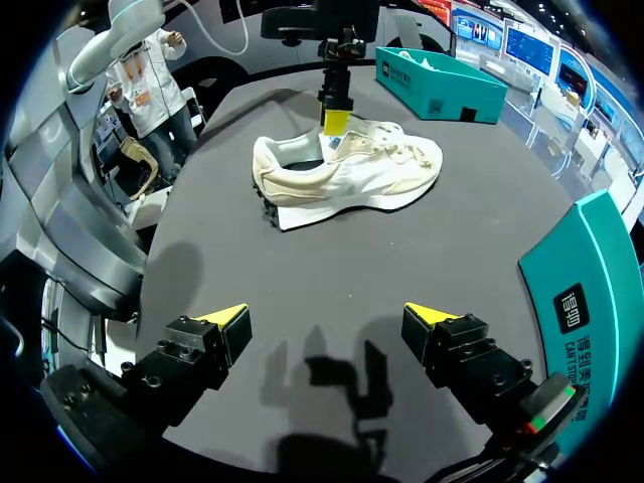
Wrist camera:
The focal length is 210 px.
How far off is point (359,278) from whoever took this picture?
A) 7.4 centimetres
B) 45.6 centimetres
C) 13.5 centimetres
D) 24.9 centimetres

D)

What's the depth of point (300,365) in this frame?
A) 19.7 centimetres
B) 11.7 centimetres

A)

I want the one farther from the camera, point (428,86) or point (361,292).
A) point (361,292)
B) point (428,86)

B)

Looking at this photo, what's the depth of point (202,251)?
A) 29.2 centimetres
B) 52.9 centimetres

A)

which one closer to camera, point (440,113) or point (508,205)?
A) point (508,205)
B) point (440,113)

A)

